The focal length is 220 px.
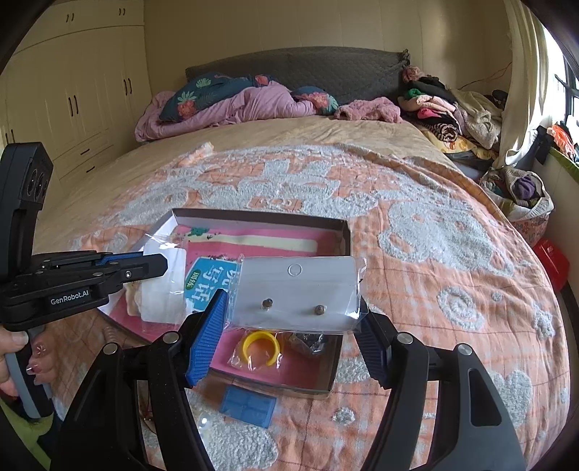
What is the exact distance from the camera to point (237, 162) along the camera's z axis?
628 millimetres

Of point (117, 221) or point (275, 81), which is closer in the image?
point (117, 221)

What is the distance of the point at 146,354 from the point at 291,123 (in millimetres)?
1273

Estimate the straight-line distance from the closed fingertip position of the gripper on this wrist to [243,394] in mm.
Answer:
103

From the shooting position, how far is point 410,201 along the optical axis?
405 mm

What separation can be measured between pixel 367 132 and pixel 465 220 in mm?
730

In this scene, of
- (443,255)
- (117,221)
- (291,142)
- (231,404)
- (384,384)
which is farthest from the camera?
(291,142)

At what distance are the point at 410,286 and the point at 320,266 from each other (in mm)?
185

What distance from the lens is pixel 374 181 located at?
484 mm

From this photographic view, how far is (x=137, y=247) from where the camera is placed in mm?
288

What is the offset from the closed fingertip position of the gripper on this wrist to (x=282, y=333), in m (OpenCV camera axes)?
(-0.006, 0.056, 0.072)

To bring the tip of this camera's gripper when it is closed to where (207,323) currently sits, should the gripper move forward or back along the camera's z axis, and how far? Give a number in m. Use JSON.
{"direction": "back", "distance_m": 0.045}

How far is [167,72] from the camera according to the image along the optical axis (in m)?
1.821

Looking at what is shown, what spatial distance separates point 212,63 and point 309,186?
217.4 centimetres

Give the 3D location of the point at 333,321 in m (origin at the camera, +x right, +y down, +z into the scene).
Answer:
(0.022, 0.040, 0.099)

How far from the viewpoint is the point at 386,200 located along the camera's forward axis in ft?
1.353

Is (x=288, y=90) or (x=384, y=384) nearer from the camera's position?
(x=384, y=384)

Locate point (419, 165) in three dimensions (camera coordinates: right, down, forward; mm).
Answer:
(404, -222, 567)

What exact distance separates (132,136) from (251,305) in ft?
9.396

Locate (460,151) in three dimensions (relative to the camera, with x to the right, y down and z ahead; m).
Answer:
(1.147, -0.568, 1.056)

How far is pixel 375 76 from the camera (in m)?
1.391

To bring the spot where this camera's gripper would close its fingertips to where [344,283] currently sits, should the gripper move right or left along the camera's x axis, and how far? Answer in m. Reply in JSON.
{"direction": "right", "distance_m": 0.028}

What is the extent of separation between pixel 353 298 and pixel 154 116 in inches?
69.83

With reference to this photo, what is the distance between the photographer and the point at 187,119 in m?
1.261

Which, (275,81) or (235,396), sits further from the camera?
(275,81)

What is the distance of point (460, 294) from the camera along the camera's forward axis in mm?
217

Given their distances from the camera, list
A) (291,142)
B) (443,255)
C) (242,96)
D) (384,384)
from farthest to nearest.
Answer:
(242,96)
(291,142)
(443,255)
(384,384)
